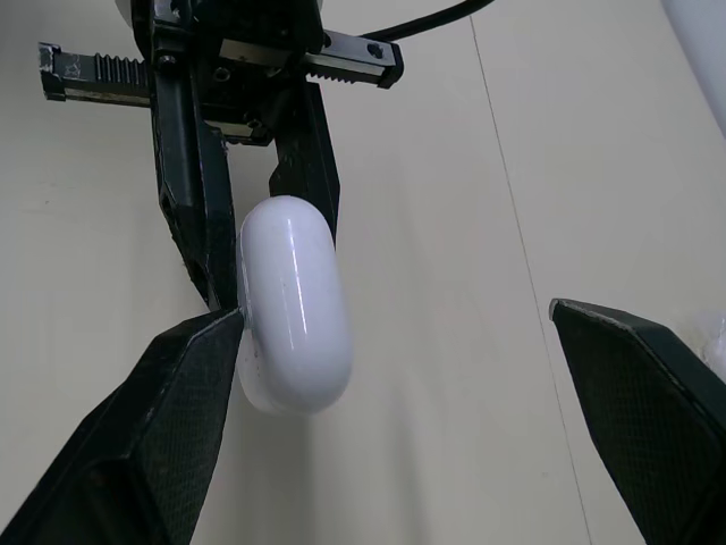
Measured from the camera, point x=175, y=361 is 2.7 in away.
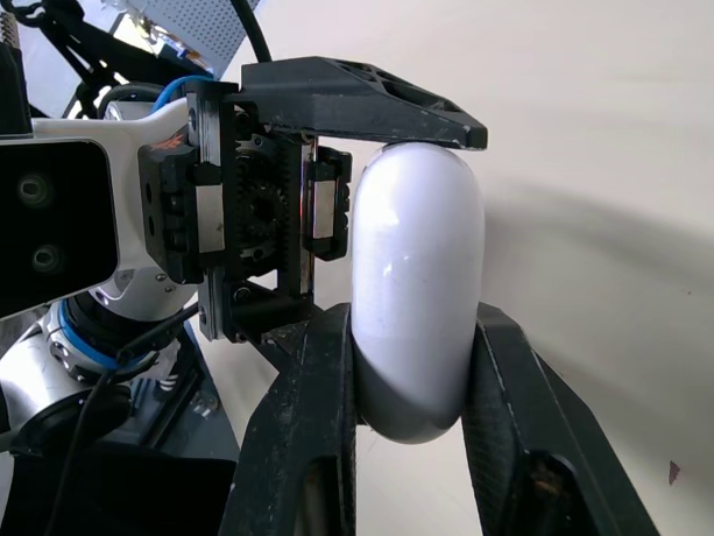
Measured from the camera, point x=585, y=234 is 7.7 in away.
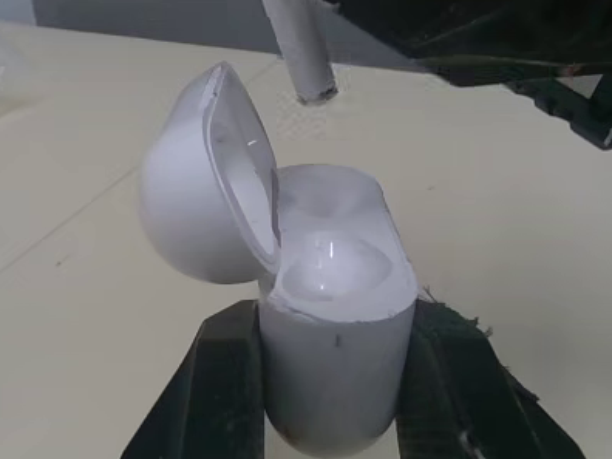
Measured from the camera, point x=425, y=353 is 2.9 in away.
